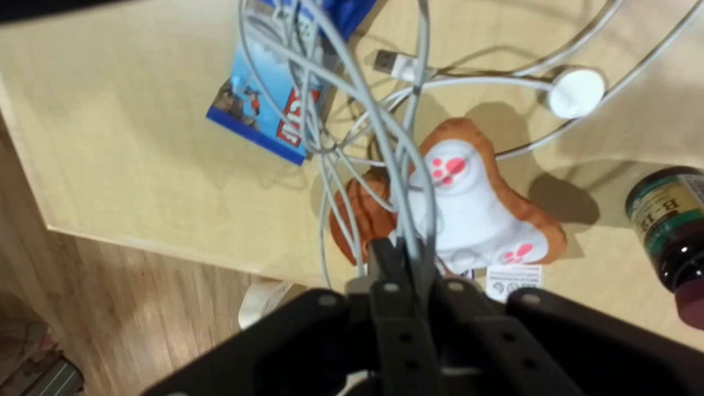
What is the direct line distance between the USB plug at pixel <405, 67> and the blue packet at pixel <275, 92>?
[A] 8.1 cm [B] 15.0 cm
[A] 8.1 cm
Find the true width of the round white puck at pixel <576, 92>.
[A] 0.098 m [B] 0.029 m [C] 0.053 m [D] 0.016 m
[B] 0.029 m
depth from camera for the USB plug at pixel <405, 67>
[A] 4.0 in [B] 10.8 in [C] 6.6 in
[B] 10.8 in
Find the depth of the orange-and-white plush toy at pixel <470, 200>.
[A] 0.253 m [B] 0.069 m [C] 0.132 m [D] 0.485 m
[A] 0.253 m
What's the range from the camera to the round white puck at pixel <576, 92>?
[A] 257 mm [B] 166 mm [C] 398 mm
[A] 257 mm
